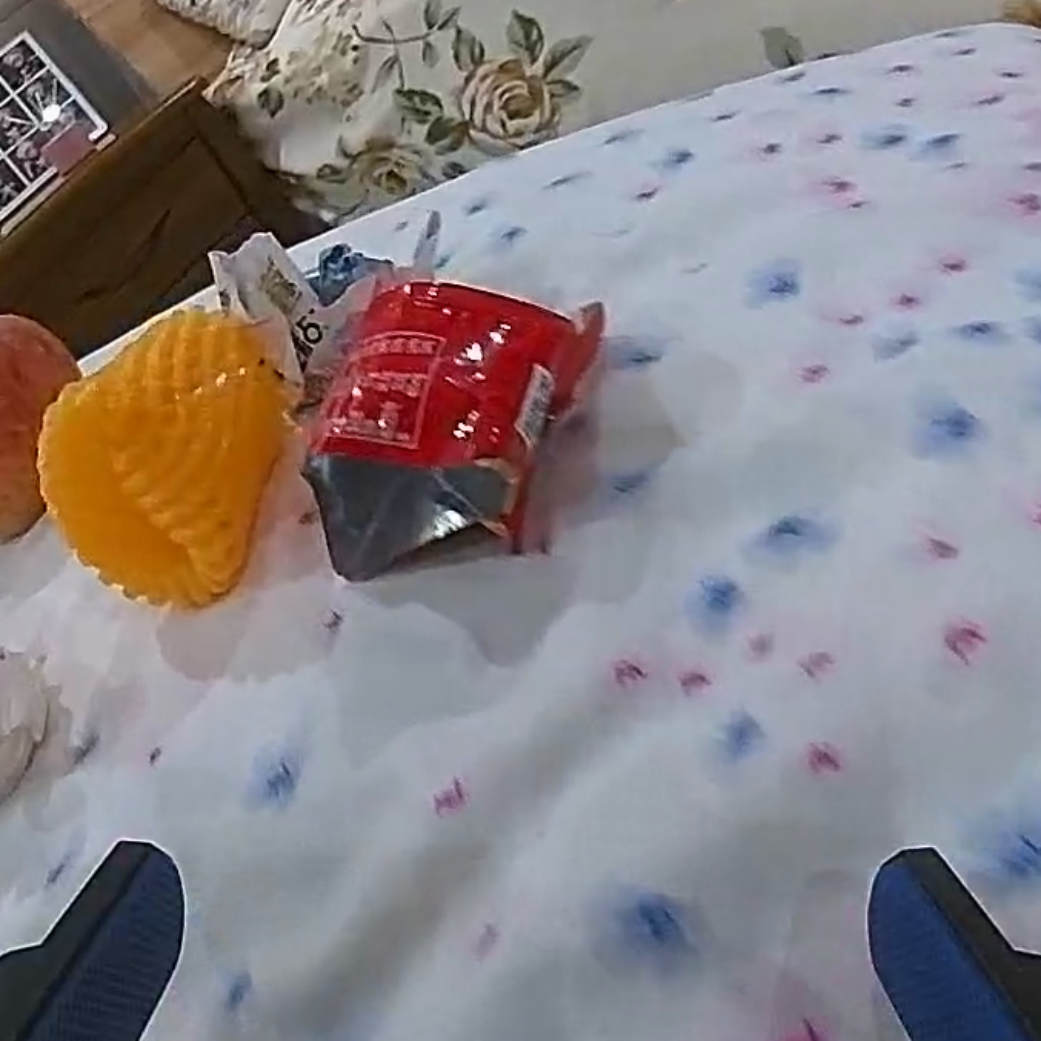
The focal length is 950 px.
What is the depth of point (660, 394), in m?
0.210
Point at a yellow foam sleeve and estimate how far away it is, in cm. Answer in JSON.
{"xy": [160, 449], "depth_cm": 22.2}
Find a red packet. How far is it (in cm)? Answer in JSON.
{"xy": [451, 386], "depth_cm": 18.2}
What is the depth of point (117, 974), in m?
0.094
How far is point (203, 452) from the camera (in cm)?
23.0
